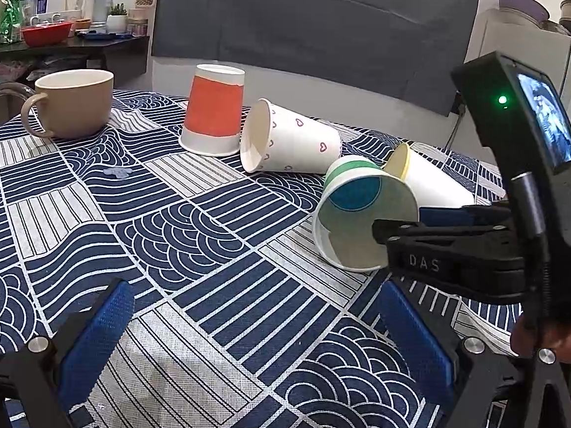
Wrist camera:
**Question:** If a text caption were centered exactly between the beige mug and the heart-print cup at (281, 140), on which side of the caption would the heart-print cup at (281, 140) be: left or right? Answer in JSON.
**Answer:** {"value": "right"}

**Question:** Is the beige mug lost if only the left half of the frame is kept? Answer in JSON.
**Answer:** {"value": "no"}

